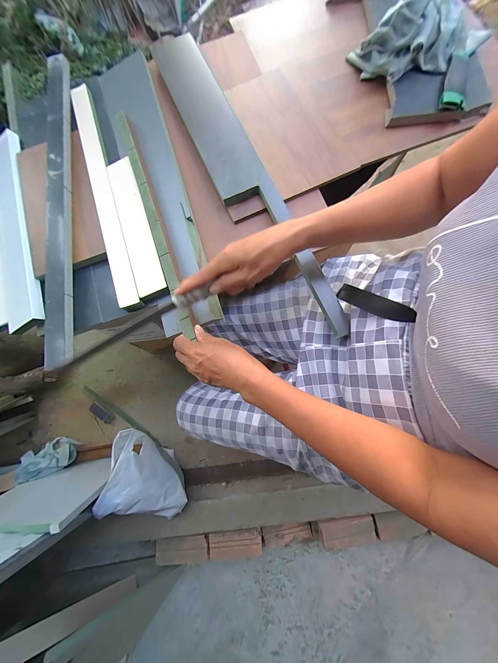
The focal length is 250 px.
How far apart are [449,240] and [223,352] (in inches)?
9.66

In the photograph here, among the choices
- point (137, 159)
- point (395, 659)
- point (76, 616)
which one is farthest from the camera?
point (395, 659)

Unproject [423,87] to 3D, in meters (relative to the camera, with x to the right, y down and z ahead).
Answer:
(0.324, -0.454, 0.458)

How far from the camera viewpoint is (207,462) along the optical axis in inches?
34.11

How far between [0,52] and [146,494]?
2.04 m

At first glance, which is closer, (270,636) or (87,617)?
(87,617)

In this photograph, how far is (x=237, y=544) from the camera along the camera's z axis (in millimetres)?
809

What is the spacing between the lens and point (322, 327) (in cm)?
38.6

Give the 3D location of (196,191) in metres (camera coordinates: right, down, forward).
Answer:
(-0.096, -0.259, 0.454)

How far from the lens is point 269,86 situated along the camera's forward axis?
48.1cm

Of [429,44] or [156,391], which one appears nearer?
[429,44]

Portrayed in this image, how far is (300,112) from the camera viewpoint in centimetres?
47.4

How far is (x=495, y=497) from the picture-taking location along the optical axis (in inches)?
6.29

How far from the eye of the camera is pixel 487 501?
163mm

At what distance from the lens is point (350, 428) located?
0.814 feet

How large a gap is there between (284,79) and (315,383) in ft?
1.96

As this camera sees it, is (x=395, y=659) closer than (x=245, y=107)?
No

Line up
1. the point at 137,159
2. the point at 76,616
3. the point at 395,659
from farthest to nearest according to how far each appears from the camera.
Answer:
1. the point at 395,659
2. the point at 76,616
3. the point at 137,159

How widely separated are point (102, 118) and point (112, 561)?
141.4 cm

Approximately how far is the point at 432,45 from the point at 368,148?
20.8 centimetres

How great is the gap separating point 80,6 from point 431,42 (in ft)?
6.13

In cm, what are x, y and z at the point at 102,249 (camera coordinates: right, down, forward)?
(-24.8, -14.0, 41.7)

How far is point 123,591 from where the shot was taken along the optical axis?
0.81 metres
